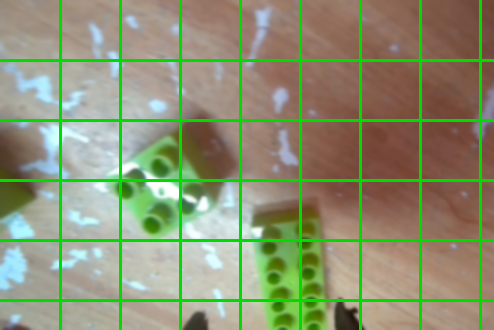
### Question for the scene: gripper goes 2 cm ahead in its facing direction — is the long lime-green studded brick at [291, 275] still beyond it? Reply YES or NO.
YES.

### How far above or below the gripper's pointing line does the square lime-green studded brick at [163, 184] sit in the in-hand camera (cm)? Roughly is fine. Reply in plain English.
Nudge it 4 cm up.

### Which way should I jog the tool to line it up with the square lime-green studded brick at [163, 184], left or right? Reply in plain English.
My answer: left.

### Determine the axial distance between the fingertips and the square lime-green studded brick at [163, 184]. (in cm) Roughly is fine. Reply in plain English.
Approx. 3 cm.

